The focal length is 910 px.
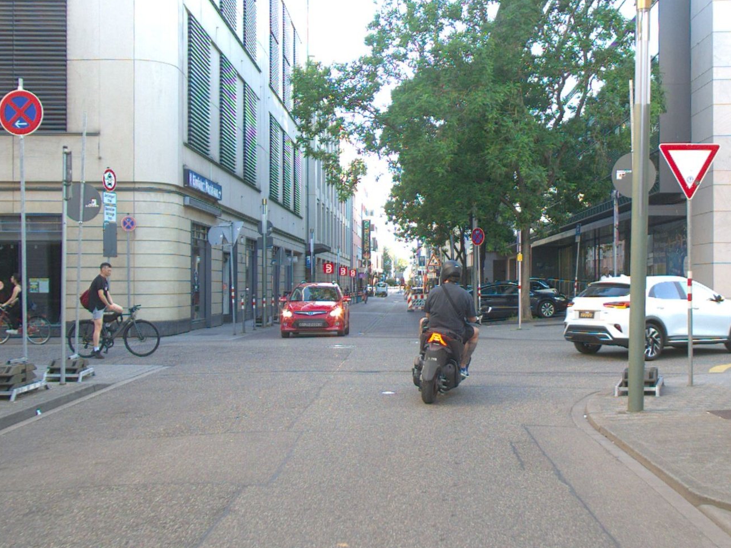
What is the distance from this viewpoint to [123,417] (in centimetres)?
1076

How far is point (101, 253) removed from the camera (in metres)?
27.0

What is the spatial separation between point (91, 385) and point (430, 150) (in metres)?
17.2

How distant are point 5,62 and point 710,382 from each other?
885 inches

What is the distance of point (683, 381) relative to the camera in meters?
12.8

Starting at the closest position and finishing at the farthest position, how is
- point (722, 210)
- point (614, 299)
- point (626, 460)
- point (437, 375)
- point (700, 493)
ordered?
point (700, 493), point (626, 460), point (437, 375), point (614, 299), point (722, 210)

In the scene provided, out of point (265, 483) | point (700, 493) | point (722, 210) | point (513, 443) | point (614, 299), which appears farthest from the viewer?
point (722, 210)

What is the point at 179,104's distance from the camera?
28.0 m

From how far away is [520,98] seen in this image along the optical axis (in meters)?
27.6

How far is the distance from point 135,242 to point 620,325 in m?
15.8

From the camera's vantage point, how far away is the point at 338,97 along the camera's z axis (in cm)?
2997

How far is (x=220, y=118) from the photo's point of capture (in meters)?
34.6

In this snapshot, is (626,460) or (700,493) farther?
(626,460)

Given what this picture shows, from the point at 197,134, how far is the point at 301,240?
30.2 metres

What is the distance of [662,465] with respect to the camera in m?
7.33

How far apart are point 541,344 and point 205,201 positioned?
1556cm

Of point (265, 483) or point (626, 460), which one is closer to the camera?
point (265, 483)

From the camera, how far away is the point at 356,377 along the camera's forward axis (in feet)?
45.5

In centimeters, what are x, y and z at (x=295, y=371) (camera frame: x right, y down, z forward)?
(-114, 152, 1504)

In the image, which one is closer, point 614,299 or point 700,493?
point 700,493

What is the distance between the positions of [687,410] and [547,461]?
3.21 meters

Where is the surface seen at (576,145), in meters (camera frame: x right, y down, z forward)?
(7.23, -4.22, 30.88)

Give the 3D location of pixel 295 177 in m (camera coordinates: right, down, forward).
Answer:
(-4.35, -5.77, 57.52)
